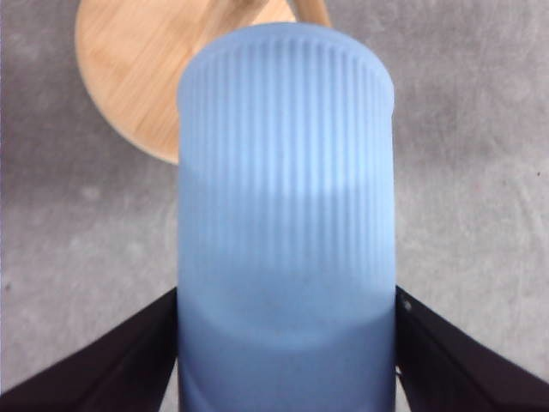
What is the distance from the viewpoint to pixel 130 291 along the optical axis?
0.250 metres

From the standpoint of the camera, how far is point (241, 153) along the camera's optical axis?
0.099 meters

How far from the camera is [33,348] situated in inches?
8.98

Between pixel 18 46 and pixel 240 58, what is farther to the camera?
pixel 18 46

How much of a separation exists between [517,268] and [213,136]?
394mm

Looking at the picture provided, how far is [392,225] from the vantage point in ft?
0.379

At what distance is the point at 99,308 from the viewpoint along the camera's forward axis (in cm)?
24.3

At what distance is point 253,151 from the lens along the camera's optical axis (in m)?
0.099

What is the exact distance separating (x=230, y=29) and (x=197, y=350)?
0.163 m

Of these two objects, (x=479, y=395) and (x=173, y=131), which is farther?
(x=173, y=131)

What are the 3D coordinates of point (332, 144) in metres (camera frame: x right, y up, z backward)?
(0.012, 0.016, -0.101)

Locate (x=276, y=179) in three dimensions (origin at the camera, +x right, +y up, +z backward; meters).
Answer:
(-0.002, 0.006, -0.098)

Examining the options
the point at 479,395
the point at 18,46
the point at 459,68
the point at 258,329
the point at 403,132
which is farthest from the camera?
the point at 459,68

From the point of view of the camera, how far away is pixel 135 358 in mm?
90

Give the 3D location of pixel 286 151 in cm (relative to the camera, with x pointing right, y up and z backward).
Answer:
(0.0, 1.4, -9.8)

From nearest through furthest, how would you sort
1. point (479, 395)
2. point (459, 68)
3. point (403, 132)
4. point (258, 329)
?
1. point (479, 395)
2. point (258, 329)
3. point (403, 132)
4. point (459, 68)

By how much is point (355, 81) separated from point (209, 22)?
5.37 inches

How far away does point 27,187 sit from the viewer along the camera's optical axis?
0.229 meters

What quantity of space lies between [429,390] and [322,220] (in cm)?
4.9

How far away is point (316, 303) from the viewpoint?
0.099 meters

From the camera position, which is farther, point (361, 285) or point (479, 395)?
point (361, 285)

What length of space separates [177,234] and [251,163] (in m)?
0.031

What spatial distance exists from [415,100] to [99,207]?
27.2 centimetres
